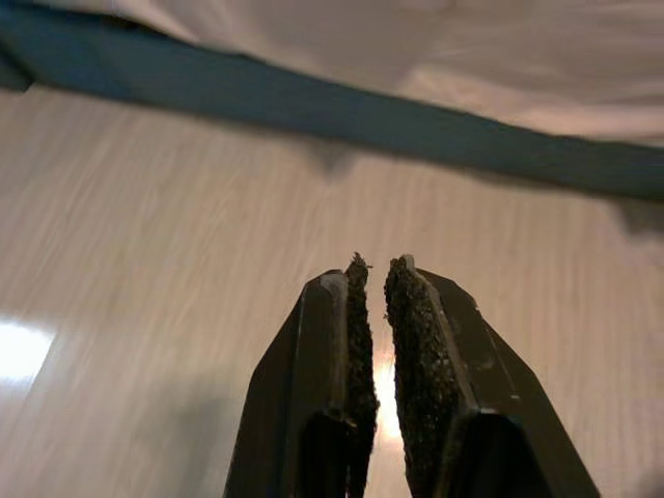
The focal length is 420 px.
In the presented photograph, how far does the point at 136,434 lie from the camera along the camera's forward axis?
24.49 inches

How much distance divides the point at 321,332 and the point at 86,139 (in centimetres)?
92.4

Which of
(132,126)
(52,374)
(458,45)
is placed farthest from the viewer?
(132,126)

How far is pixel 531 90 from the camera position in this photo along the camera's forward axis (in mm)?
556

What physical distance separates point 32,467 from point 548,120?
0.896 metres

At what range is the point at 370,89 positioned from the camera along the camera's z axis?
61.2 cm

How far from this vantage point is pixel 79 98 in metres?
0.862

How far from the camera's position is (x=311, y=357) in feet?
0.215

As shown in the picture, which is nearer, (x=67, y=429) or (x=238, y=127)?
(x=67, y=429)

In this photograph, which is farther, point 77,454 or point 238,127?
point 238,127

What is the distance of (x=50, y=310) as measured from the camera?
69.6 centimetres

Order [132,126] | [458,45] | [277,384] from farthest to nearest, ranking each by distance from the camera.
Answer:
[132,126], [458,45], [277,384]

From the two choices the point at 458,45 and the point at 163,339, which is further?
the point at 163,339

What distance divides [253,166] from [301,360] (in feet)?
2.498

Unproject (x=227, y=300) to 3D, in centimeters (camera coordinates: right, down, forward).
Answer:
(-17.4, 9.7, 69.8)

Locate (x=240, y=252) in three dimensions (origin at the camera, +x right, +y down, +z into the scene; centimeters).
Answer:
(-16.1, 1.9, 73.0)

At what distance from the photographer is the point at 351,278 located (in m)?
0.088

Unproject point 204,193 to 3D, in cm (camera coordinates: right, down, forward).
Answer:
(-23.6, -8.9, 77.4)

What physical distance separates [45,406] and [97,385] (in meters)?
0.080

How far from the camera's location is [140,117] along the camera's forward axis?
84.1 centimetres

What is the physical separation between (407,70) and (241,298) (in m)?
0.433

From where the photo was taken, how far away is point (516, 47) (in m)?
0.505
